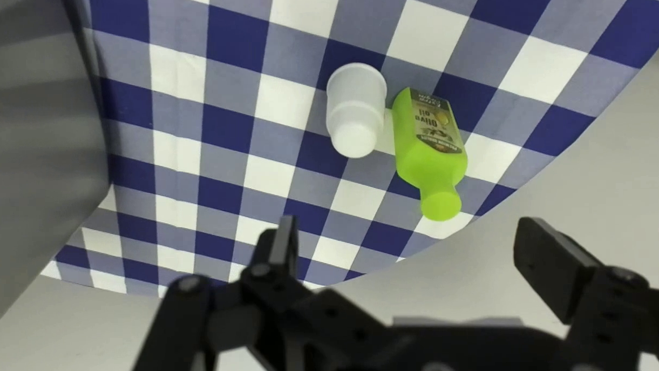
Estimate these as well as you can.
Looking at this photo, what's the depth of the yellow bottle at [429, 153], in centimeters? Leave out the unit.
=> 22
which one closer to camera, the spot at [424, 347] or the spot at [415, 206]?
=> spot at [424, 347]
Is it the spot at [596, 295] or the spot at [145, 49] that's farther from the camera?
=> spot at [145, 49]
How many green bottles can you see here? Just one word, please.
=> One
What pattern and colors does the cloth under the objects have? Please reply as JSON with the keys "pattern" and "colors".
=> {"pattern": "checkered", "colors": ["blue", "white"]}
From where this photo was taken, how far away is the spot at [395, 31], in centimeters? Leave out the unit.
=> 27
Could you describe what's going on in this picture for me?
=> A white, bottle-shaped object and a bright green olive oil bottle lie side by side on a blue and white checkered cloth. Dark gripper parts reach in from the bottom of the view, and a smooth grey object fills the left edge. The cloth rests on a pale surface.
